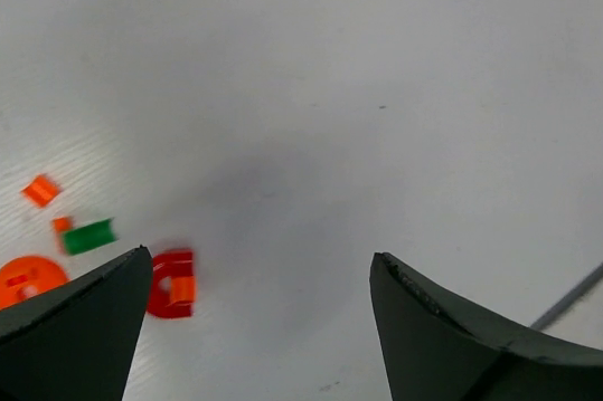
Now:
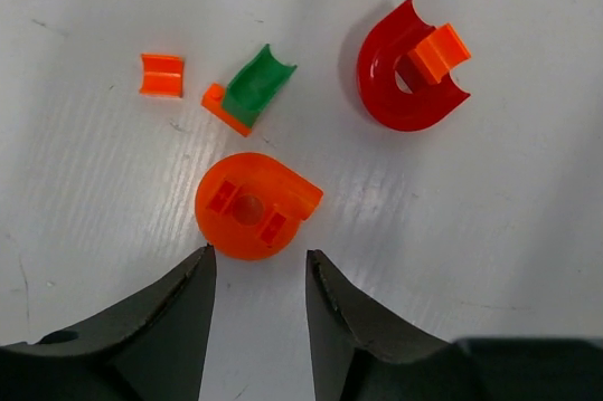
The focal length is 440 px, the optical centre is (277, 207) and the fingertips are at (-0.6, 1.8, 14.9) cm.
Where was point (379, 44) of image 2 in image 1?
[164, 260]
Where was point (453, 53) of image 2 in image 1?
[190, 294]
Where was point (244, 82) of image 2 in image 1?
[87, 230]
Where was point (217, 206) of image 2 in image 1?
[13, 282]
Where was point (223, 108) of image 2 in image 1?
[58, 235]
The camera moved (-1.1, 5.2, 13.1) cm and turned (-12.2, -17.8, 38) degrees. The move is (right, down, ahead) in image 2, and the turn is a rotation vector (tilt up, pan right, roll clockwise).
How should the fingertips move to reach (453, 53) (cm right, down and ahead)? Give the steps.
Same point in image 1: (190, 294)
Lens distortion: small
Without the rotation = (190, 294) rotated by (12.2, 17.8, -38) degrees = (360, 196)
Shift in y = 196 - 53 = 143 px
Pixels from centre = 196 - 207 = -11 px
Depth = (focal length * move down - pixels from centre * move ahead) / shift = (440 * 5.2 - (-11) * 13.1) / 143 = (2288 - (-144.1)) / 143 = 2432.1 / 143 = 17.0 cm
Right of the camera = (x - centre x) * depth / focal length = (453 - 277) * 17.0 / 440 = 6.8 cm
Down from the camera = (y - centre y) * depth / focal length = (53 - 207) * 17.0 / 440 = -6.0 cm
From the fingertips = (right, down, depth) - fingertips = (6.8, -6.0, 17.0) - (-0.6, 1.8, 14.9) = (7.4, -7.8, 2.1) cm
Between the fingers? no
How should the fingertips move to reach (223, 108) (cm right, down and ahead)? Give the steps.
Same point in image 1: (58, 235)
Lens distortion: small
Without the rotation = (58, 235) rotated by (12.2, 17.8, -38) degrees = (231, 223)
Shift in y = 223 - 108 = 115 px
Pixels from centre = 223 - 207 = 16 px
Depth = (focal length * move down - pixels from centre * move ahead) / shift = (440 * 5.2 - 16 * 13.1) / 115 = (2288 - 209.6) / 115 = 2078.4 / 115 = 18.1 cm
Right of the camera = (x - centre x) * depth / focal length = (223 - 277) * 18.1 / 440 = -2.2 cm
Down from the camera = (y - centre y) * depth / focal length = (108 - 207) * 18.1 / 440 = -4.1 cm
From the fingertips = (right, down, depth) - fingertips = (-2.2, -4.1, 18.1) - (-0.6, 1.8, 14.9) = (-1.6, -5.9, 3.2) cm
Between the fingers? no
